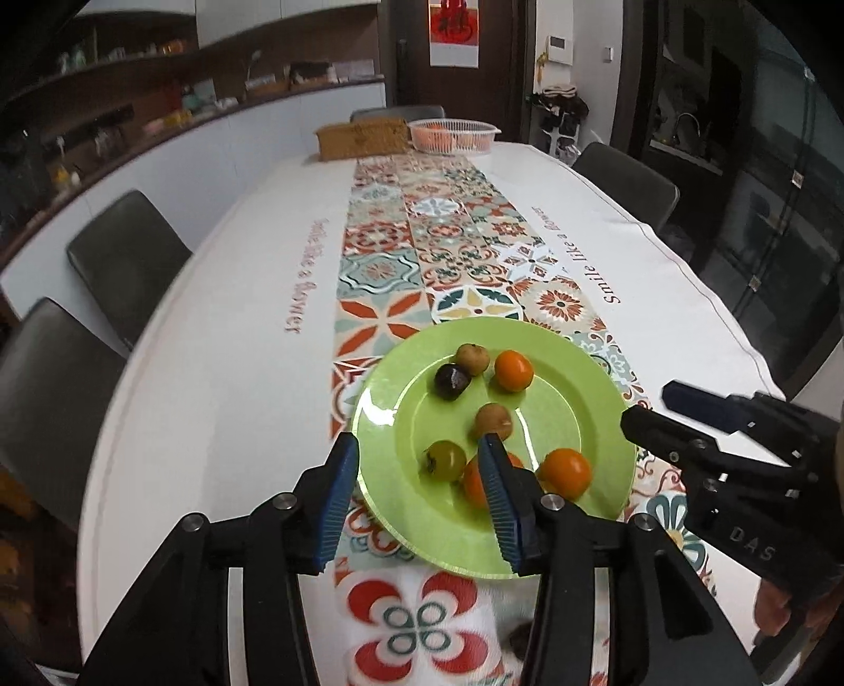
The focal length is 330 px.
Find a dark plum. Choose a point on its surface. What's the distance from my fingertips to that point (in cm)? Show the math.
Where the fingertips would meet: pixel (417, 443), depth ≈ 13.1 cm
Dark plum: pixel (451, 380), depth ≈ 24.6 cm
Forward = object depth - fingertip depth = 24.6 - 13.1 = 11.5 cm
Right of the fingertips ≈ 2.6 cm
Down from the fingertips ≈ -1.8 cm
Total distance = √(forward² + right² + down²) = √(11.5² + 2.6² + (-1.8)²) = 11.9 cm
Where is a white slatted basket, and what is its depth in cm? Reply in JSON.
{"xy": [452, 135], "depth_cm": 72.0}
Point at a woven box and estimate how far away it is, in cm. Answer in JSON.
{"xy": [363, 137], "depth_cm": 73.4}
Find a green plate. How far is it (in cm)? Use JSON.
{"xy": [570, 364], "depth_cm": 26.2}
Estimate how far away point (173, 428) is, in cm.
24.4
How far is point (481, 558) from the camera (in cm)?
16.6
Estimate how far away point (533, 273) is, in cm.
37.7
